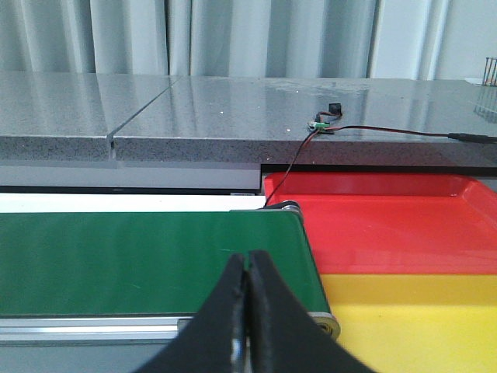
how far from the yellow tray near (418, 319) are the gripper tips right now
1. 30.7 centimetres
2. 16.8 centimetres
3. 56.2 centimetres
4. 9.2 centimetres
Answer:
1
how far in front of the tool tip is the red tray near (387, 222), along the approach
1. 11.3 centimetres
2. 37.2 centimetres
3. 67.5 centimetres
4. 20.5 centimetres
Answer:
2
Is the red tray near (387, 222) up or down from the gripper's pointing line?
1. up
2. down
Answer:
2
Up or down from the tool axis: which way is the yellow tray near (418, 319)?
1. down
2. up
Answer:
1
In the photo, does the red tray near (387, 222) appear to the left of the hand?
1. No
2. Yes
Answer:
1
